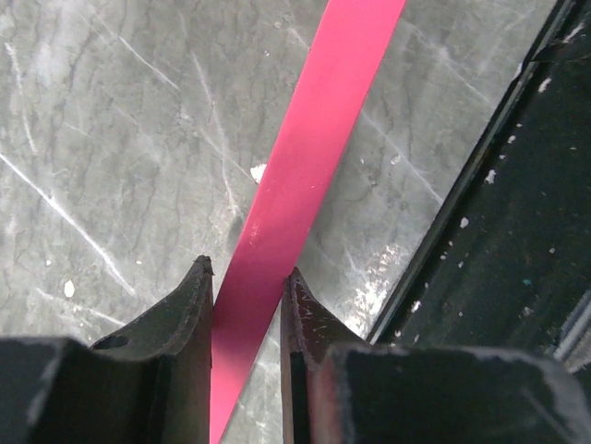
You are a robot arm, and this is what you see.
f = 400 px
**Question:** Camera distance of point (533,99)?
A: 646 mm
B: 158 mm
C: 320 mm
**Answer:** B

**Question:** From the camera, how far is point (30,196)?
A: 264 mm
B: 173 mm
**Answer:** B

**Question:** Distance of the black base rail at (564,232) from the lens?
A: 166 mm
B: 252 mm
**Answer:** A

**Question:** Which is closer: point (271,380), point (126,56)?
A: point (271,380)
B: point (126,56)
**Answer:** B

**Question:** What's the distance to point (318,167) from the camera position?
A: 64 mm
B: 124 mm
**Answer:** B

